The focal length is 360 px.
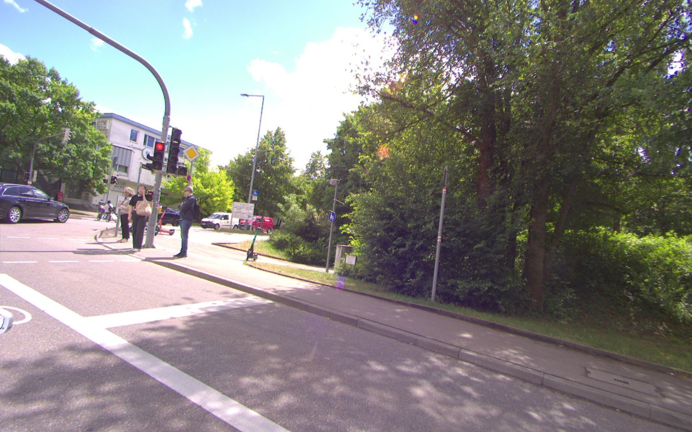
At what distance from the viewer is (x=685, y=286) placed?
8850mm

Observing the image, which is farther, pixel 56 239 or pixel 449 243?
pixel 56 239

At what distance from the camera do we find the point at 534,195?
830 cm

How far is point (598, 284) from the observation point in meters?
10.7

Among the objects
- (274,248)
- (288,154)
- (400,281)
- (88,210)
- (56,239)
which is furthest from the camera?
(88,210)

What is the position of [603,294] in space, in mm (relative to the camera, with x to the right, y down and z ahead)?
(7443, 1924, 10325)

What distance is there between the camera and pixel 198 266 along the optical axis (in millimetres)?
8494

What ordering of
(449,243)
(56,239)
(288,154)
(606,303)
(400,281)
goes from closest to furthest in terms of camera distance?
(449,243) → (400,281) → (606,303) → (56,239) → (288,154)

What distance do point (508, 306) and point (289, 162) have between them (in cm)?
2242

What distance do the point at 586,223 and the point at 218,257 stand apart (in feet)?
39.2

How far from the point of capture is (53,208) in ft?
50.2

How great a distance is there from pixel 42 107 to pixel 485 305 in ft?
124

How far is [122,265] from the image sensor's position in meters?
7.95

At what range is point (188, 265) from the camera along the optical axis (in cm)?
834

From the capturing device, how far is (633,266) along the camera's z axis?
10.6 metres

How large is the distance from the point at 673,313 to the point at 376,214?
8037 millimetres

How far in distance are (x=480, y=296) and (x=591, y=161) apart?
4368 millimetres

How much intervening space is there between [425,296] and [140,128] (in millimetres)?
44227

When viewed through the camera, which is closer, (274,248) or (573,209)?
(573,209)

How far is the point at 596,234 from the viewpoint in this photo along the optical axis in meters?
12.2

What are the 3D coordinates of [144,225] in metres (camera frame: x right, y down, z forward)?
(-5.67, 0.01, 9.93)

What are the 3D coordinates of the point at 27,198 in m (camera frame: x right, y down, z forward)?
(-12.58, -1.03, 13.96)

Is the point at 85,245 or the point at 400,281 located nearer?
the point at 400,281
